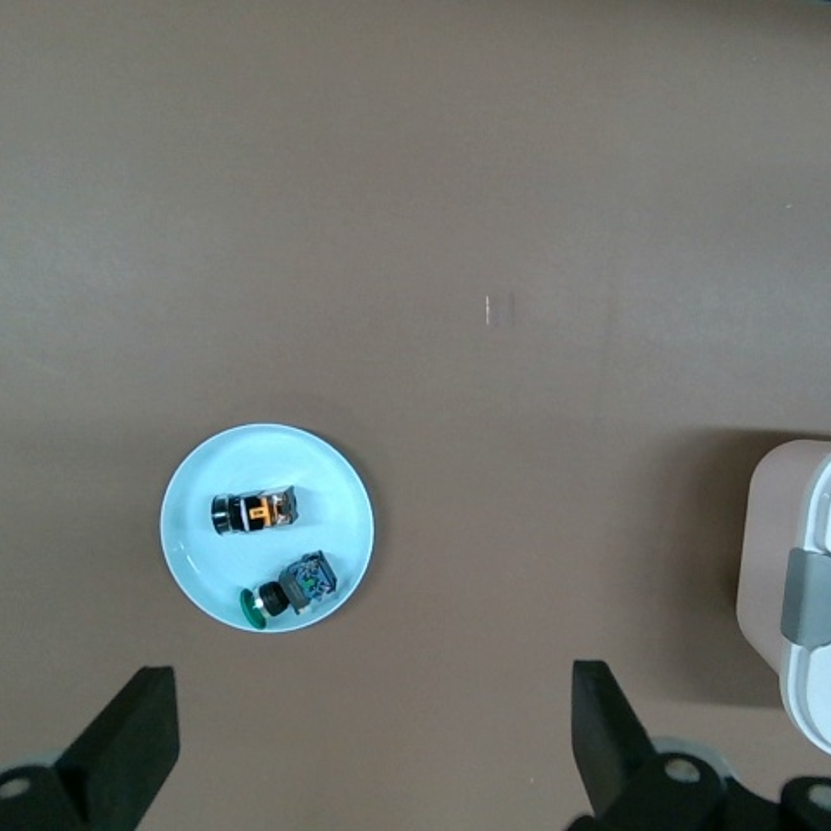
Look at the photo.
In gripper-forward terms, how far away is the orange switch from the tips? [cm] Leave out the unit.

39.9

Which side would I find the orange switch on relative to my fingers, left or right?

left

